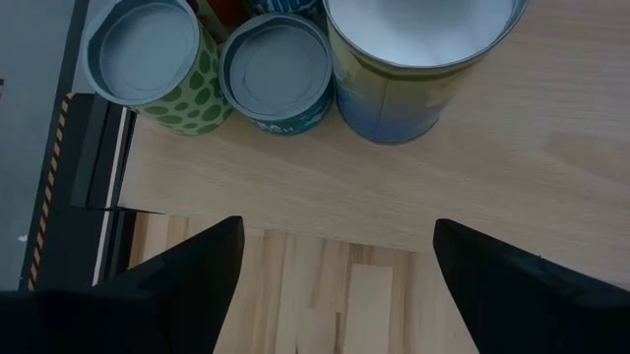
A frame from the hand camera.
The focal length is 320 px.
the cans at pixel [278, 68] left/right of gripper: left
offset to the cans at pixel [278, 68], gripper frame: left: 3.3 cm, up: 5.3 cm and forward: 9.7 cm
